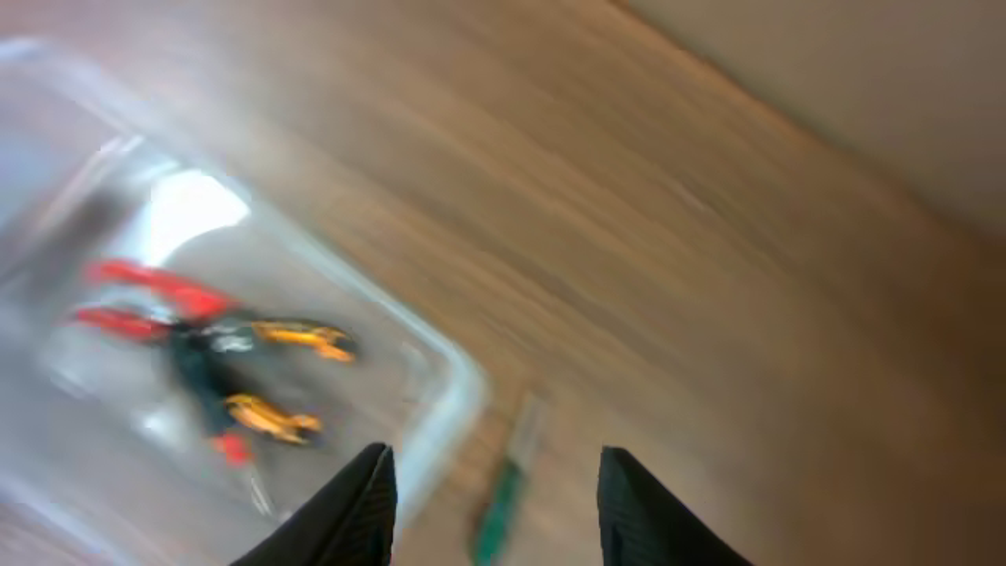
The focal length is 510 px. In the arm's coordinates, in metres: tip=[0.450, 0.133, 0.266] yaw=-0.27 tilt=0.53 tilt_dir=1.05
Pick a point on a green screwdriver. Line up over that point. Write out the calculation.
Green screwdriver: at (497, 519)
Where the gripper would land: (445, 362)
Offset right in the image ≈ 0.037 m
Offset up in the image ≈ -0.112 m
Image right, in the arm's axes = (cos(yaw), sin(yaw)) = (cos(-0.27), sin(-0.27)) = (0.964, -0.267)
Image up, in the arm's axes = (-sin(yaw), cos(yaw)) = (0.267, 0.964)
Move = offset right * image right + offset up * image up = 0.037 * (0.964, -0.267) + (-0.112) * (0.267, 0.964) = (0.006, -0.118) m
New position = tip + move = (0.450, 0.133) + (0.006, -0.118) = (0.456, 0.015) m
Distance to move = sqrt(0.006^2 + (-0.118)^2) = 0.118 m
Lined up to begin with (within 0.02 m)? 0.118 >= 0.02, so no
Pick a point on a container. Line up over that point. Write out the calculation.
Container: at (113, 194)
Where the gripper would land: (445, 362)
Offset right in the image ≈ -0.234 m
Offset up in the image ≈ 0.118 m
Image right, in the arm's axes = (cos(yaw), sin(yaw)) = (cos(-0.27), sin(-0.27)) = (0.964, -0.267)
Image up, in the arm's axes = (-sin(yaw), cos(yaw)) = (0.267, 0.964)
Move = offset right * image right + offset up * image up = -0.234 * (0.964, -0.267) + 0.118 * (0.267, 0.964) = (-0.194, 0.176) m
New position = tip + move = (0.450, 0.133) + (-0.194, 0.176) = (0.256, 0.309) m
Distance to move = sqrt((-0.194)^2 + 0.176^2) = 0.262 m
Lined up to begin with (within 0.02 m)? 0.262 >= 0.02, so no
